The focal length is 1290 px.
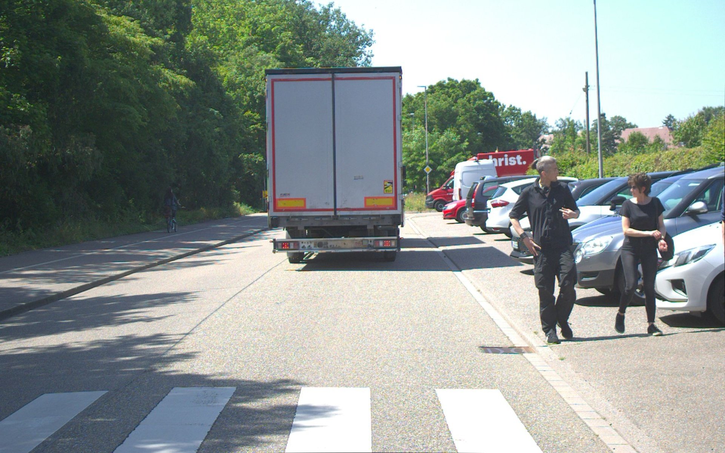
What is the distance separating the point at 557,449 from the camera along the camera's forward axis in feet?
25.7

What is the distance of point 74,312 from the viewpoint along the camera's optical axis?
18152 mm

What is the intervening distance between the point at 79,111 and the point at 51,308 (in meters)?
22.4

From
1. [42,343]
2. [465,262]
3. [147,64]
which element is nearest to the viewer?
[42,343]

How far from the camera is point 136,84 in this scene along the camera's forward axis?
4663cm

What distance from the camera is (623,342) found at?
1270 cm

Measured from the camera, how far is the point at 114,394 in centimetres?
997

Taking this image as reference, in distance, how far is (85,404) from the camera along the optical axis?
9.47 meters

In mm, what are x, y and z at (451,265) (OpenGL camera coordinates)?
(1795, -857, -25348)

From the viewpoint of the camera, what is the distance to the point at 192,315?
1624cm

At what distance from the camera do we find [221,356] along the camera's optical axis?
39.4 feet

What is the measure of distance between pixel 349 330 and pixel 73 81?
92.8 ft

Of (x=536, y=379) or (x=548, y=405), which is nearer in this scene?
(x=548, y=405)

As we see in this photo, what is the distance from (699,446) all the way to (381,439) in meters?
1.93

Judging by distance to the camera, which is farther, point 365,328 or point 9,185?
point 9,185

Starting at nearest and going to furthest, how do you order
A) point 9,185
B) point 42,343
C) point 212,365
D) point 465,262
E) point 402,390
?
1. point 402,390
2. point 212,365
3. point 42,343
4. point 465,262
5. point 9,185

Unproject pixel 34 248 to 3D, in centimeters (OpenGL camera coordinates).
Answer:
(-893, -71, -3546)

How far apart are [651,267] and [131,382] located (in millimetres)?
5337

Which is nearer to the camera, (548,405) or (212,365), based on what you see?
(548,405)

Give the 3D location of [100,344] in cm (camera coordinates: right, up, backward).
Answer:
(-272, -128, -1355)

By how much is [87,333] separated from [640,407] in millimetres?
7608

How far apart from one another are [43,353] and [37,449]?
549 cm

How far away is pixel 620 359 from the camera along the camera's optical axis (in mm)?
11547
